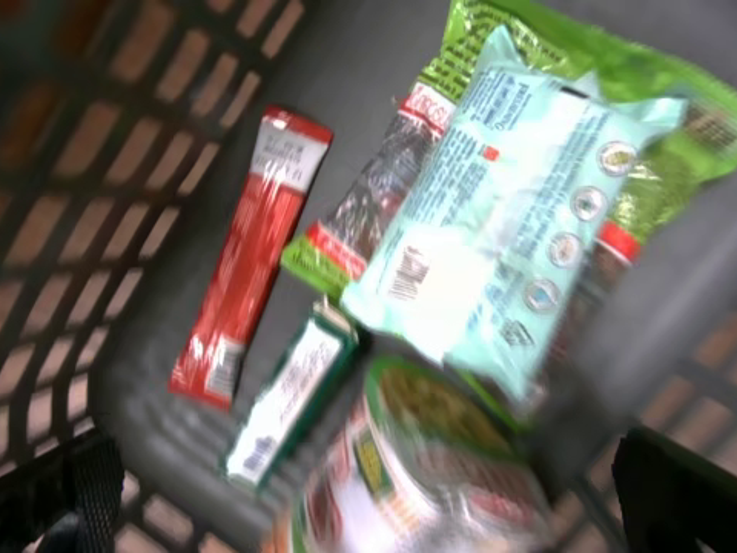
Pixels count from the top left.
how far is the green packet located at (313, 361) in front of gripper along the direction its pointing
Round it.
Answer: ~11 centimetres
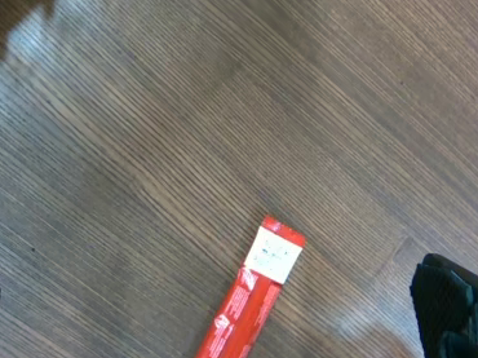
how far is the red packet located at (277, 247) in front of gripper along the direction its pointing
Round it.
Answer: ~13 centimetres
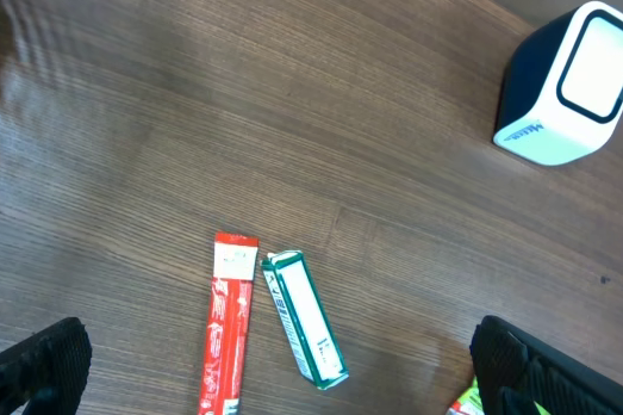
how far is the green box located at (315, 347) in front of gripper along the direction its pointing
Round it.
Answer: ~13 centimetres
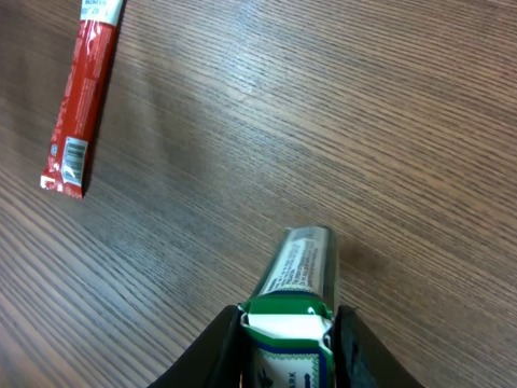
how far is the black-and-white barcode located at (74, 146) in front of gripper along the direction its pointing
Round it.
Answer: ~16 centimetres
